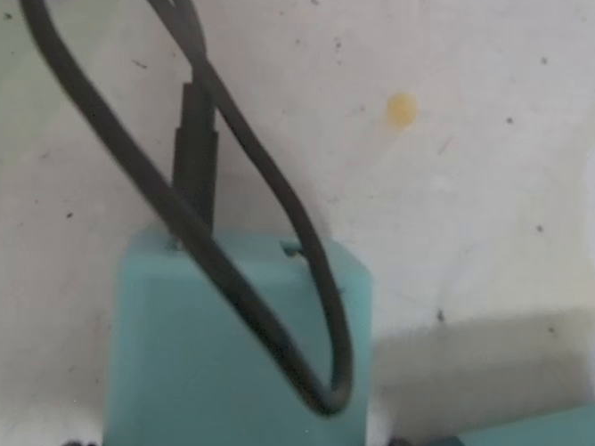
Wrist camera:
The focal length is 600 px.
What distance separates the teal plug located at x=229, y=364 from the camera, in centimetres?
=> 9.2
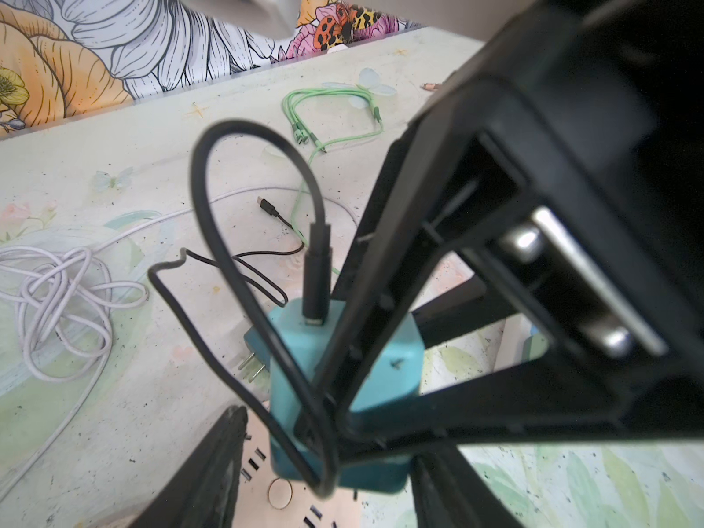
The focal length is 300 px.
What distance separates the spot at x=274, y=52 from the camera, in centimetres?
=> 49.6
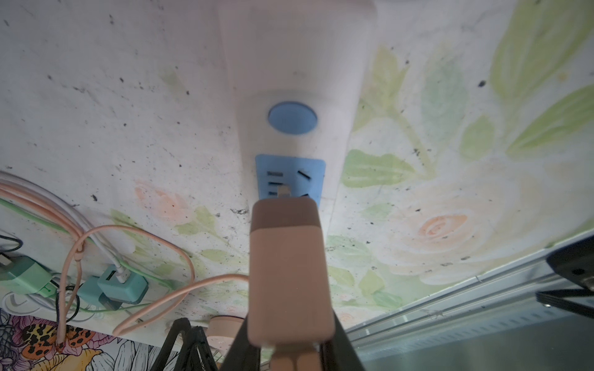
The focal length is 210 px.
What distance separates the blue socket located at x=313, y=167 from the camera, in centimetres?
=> 9.9
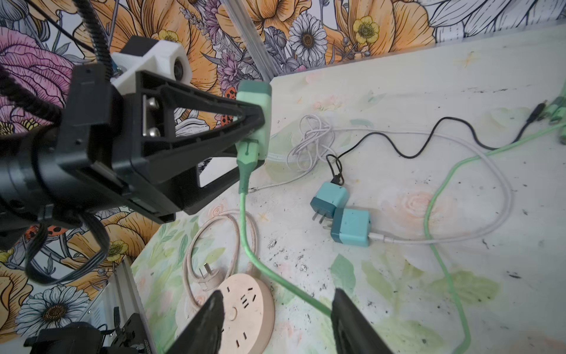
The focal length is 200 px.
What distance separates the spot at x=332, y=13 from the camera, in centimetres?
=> 48.2
